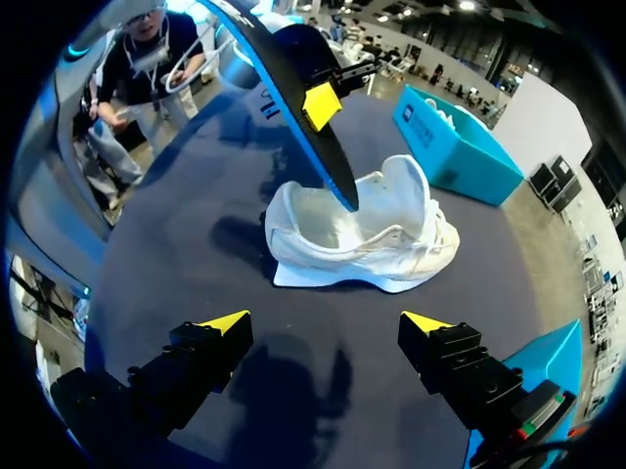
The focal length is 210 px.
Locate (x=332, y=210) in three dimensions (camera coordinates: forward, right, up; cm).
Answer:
(24.4, 0.6, 3.5)

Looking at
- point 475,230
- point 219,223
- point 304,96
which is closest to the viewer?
point 304,96

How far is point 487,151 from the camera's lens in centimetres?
48.3

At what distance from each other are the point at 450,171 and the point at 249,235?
422 millimetres

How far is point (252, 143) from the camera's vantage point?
0.396m

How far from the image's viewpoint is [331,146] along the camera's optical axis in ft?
0.500

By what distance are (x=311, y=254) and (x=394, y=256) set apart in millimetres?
92

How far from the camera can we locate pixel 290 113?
93 mm

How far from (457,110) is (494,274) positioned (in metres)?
0.599

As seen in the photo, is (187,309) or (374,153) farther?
(374,153)

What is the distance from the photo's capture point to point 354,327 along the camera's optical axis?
0.239m

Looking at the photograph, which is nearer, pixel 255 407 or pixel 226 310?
pixel 255 407

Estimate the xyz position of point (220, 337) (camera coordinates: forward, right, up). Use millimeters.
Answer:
(69, -43, -40)

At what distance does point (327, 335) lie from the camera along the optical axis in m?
0.228

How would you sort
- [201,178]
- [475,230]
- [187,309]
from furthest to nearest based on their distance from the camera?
[475,230] → [201,178] → [187,309]

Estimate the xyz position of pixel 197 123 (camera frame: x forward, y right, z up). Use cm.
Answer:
(42.4, -36.3, 32.7)

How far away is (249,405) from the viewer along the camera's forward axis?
165 millimetres

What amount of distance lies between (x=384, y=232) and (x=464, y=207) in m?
0.372

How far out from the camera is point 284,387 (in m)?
0.186

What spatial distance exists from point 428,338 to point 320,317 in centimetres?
18.1

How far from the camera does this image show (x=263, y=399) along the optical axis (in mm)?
174

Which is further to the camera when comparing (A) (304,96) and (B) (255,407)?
(B) (255,407)

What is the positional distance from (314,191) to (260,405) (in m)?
0.254
